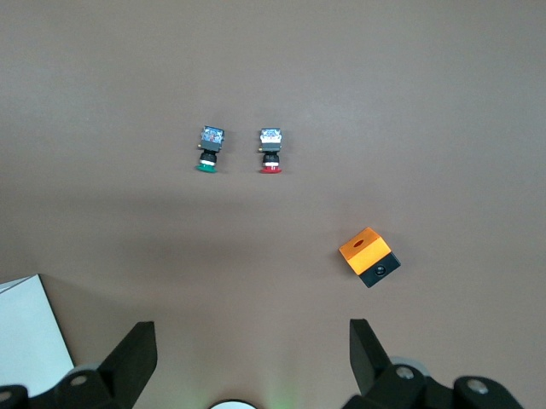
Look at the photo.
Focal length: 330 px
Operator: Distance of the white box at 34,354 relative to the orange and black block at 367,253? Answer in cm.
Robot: approximately 61.4 centimetres
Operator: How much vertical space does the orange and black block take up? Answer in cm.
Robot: approximately 7.7 centimetres
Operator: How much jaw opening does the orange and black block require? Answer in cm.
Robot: approximately 7.1 centimetres
